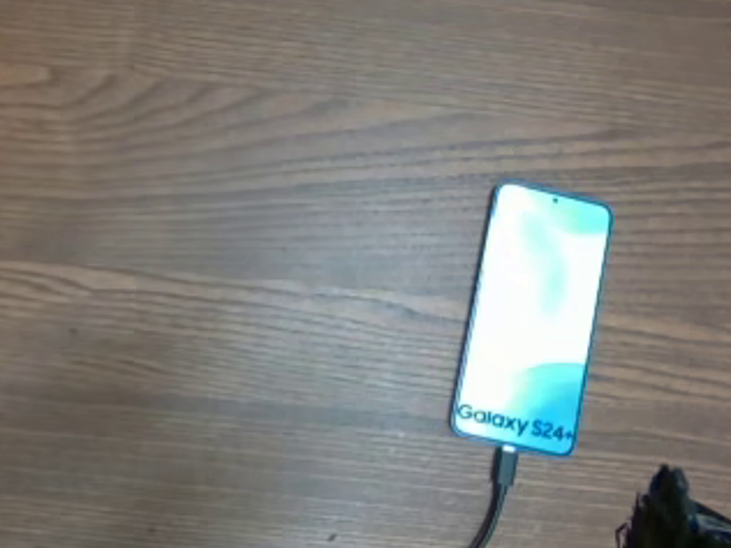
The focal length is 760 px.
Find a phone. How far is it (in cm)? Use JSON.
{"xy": [542, 264], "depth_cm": 45.8}
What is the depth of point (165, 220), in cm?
45.6
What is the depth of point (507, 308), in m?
0.454
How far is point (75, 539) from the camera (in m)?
0.427
